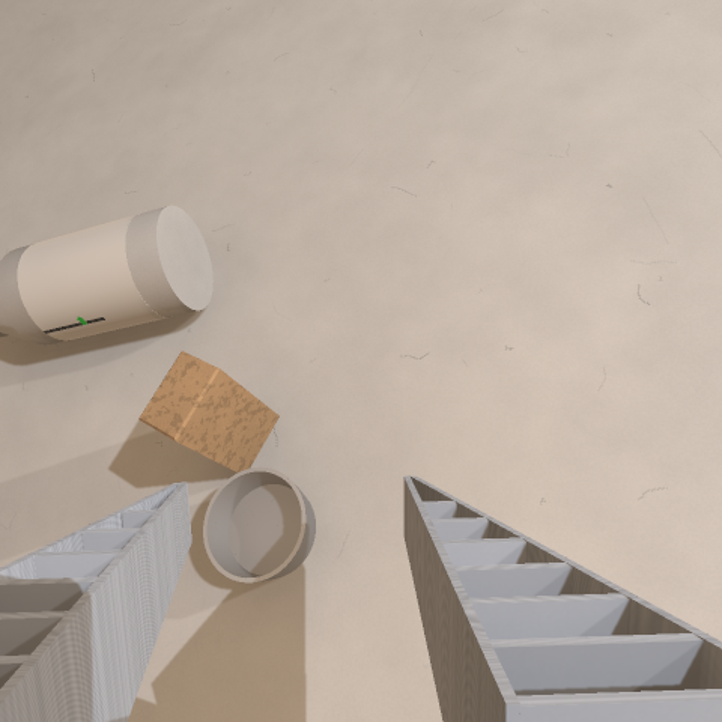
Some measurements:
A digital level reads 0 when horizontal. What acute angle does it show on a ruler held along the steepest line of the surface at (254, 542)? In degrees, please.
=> 0
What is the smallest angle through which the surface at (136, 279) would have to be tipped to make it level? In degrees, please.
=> 47
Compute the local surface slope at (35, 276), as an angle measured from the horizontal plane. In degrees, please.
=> 18
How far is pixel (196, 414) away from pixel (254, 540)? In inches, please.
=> 2
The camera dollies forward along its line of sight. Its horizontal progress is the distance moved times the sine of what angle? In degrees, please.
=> 29
